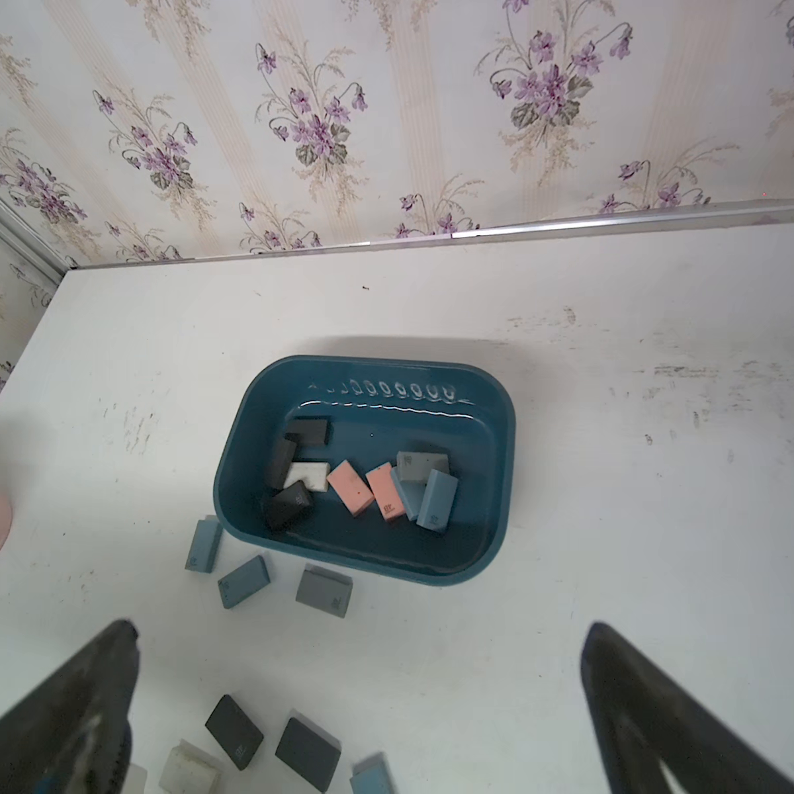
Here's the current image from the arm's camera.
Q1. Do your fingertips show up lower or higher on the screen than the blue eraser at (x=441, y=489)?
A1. lower

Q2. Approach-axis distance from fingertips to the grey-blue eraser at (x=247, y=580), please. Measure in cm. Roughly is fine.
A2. 23 centimeters

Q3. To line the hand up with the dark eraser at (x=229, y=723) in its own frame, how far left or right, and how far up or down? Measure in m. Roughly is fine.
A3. 0.10 meters to the left, then 0.29 meters down

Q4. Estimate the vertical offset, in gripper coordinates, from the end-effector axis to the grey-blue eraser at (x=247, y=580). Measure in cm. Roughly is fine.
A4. 23 centimeters down

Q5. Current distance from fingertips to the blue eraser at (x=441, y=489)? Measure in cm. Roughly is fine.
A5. 29 centimeters

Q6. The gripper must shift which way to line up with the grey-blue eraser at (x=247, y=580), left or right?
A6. left

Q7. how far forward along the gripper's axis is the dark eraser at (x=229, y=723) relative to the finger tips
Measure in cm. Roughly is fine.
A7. 14 centimeters

